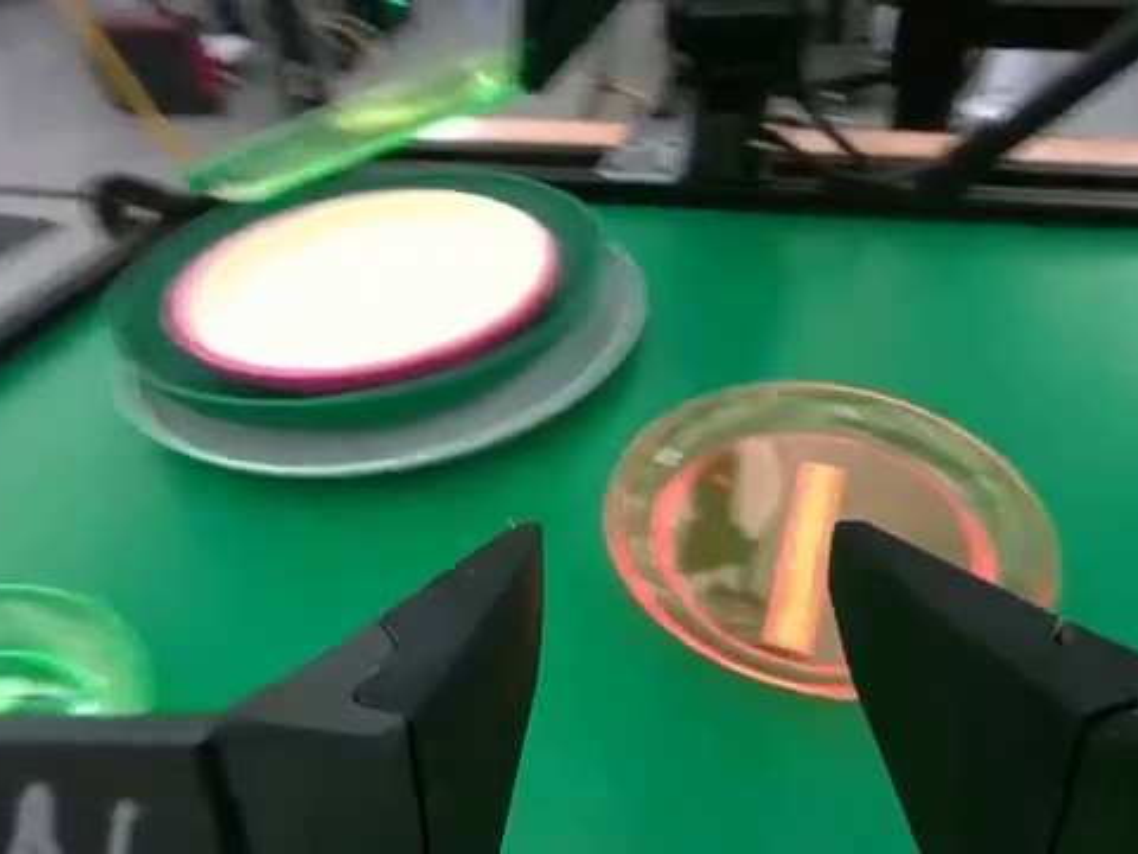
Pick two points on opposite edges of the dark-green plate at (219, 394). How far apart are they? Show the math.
True size ≈ 23.3 cm
Opposite edges: (131, 362), (600, 236)
Size in pixels = √((600 − 131)² + (362 − 236)²) = 486 px
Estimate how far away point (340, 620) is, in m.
0.271
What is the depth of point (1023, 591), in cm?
25.9
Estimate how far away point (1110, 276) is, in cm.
42.9
